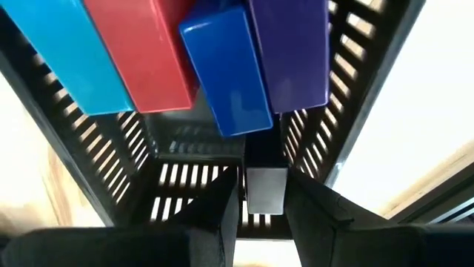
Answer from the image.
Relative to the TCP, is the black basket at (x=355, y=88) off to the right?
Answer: yes
